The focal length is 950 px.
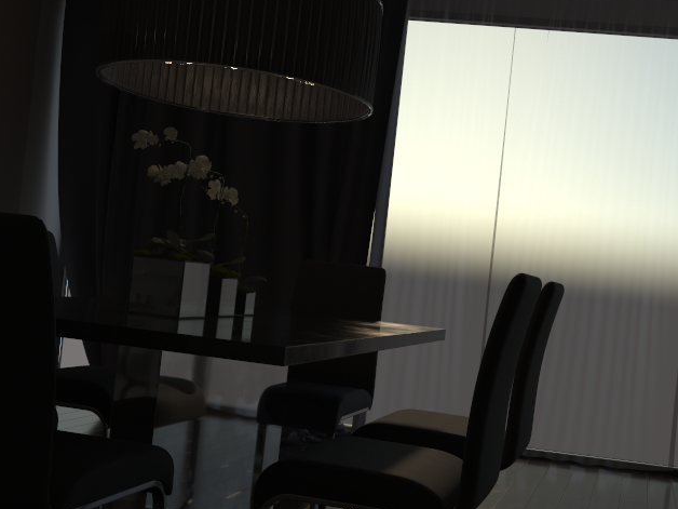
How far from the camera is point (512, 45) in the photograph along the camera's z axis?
539cm

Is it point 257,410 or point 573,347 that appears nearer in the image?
point 257,410

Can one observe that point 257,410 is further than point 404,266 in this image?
No

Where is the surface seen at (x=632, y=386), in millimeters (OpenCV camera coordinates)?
(1637, 736, 5170)

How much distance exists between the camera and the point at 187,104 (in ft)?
10.5

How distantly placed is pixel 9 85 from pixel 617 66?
334cm

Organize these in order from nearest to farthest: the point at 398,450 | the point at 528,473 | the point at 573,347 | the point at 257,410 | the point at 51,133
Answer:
the point at 398,450, the point at 257,410, the point at 528,473, the point at 573,347, the point at 51,133

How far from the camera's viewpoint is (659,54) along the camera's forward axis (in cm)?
520

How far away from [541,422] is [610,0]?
95.1 inches

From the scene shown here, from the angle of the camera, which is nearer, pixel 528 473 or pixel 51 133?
pixel 528 473

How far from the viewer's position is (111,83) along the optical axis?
2.94 metres

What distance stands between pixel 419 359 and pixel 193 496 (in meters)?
2.91

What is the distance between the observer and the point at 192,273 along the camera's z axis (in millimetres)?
2537

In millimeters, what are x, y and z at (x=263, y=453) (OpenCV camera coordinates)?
(-243, 649, 3125)

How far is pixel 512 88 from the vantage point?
537cm

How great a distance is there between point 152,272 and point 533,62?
11.3 feet

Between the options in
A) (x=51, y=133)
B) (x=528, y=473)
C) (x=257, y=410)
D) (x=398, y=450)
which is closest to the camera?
(x=398, y=450)

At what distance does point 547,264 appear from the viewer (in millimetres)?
5314

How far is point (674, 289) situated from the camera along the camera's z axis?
16.8ft

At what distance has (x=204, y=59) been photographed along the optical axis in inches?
97.4

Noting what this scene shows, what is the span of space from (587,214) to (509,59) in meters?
0.99

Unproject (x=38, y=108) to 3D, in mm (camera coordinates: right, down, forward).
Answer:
(-1697, -827, 5613)

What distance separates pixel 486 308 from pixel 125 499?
3229 millimetres
